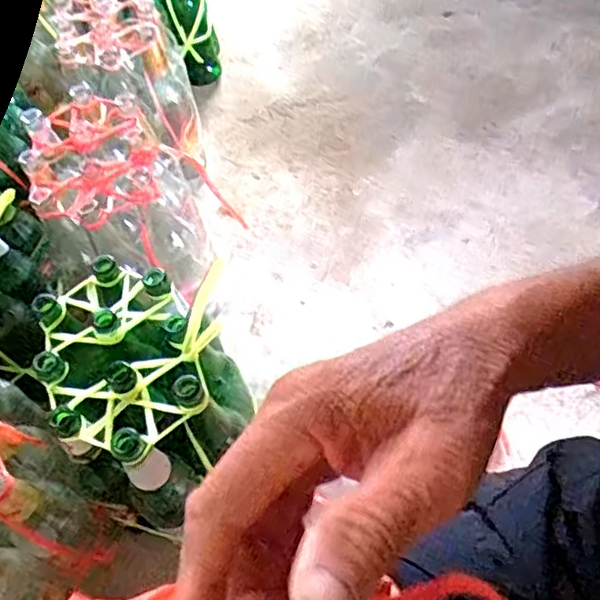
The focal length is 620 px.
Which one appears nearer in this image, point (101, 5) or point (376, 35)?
point (101, 5)

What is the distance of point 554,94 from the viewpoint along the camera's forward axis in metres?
1.16

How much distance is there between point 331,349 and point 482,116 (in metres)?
0.57

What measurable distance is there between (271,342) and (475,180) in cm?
45.8

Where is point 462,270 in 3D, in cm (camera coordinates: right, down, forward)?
(25.3, -4.6, 96.6)

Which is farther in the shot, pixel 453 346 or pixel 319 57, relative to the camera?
pixel 319 57

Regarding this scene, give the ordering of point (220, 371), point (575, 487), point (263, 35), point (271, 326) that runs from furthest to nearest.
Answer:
point (263, 35) → point (271, 326) → point (220, 371) → point (575, 487)

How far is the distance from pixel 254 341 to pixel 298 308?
0.09 meters

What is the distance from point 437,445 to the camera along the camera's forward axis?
8.04 inches

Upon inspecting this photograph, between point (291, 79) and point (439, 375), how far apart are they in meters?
1.16

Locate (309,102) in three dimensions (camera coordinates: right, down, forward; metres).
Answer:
(0.020, -0.391, 1.229)

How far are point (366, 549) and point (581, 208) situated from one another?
3.214ft

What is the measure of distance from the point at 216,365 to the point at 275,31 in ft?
3.14

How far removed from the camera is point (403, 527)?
18.9 cm

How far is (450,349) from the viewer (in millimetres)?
232

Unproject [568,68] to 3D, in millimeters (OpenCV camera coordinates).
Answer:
(525, -451, 1209)

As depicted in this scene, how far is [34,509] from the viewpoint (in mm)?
596

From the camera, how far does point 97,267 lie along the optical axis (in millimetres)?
667

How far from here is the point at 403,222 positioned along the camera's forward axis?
40.52 inches

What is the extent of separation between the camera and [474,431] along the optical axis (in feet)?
0.69

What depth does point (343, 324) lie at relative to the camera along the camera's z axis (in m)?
0.93

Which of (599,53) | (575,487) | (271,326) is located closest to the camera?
(575,487)

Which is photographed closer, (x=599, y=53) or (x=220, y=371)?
(x=220, y=371)
